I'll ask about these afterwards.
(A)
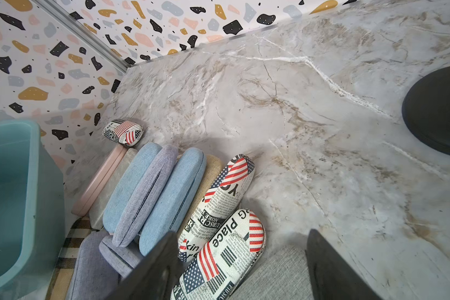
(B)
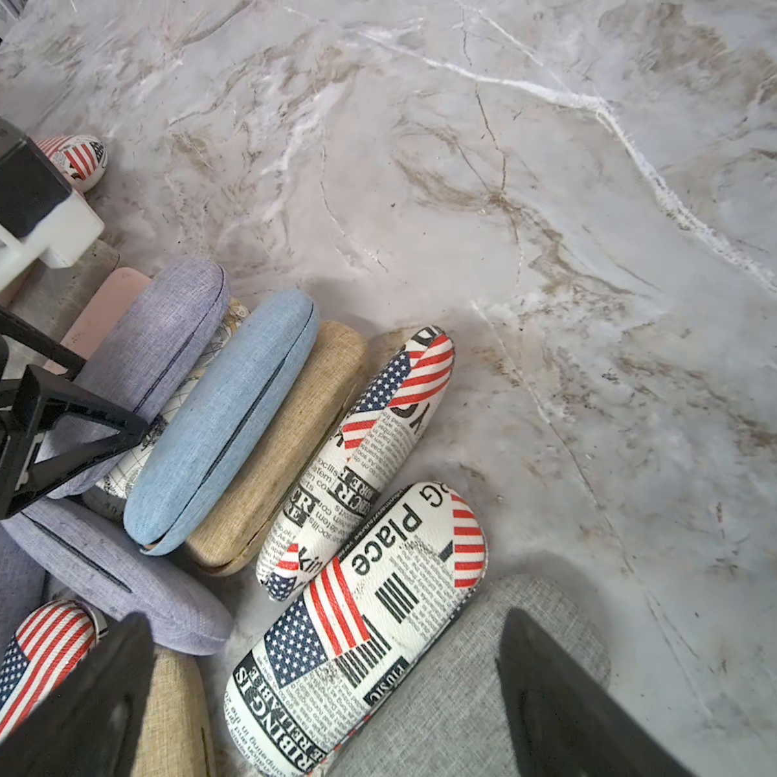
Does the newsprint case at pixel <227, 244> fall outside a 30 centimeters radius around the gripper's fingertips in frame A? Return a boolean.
False
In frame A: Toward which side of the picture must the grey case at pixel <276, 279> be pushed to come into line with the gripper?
Left
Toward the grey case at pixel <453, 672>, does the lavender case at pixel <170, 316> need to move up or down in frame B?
Down
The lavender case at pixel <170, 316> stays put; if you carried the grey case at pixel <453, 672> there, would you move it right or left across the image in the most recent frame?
Left
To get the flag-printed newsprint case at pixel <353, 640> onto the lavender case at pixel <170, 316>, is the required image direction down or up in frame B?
Up
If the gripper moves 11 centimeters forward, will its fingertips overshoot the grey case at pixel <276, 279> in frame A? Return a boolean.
True
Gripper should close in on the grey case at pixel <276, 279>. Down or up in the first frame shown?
Down
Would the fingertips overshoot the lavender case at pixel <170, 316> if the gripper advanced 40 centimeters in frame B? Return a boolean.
True
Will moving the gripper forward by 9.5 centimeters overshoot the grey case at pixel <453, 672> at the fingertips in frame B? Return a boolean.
True
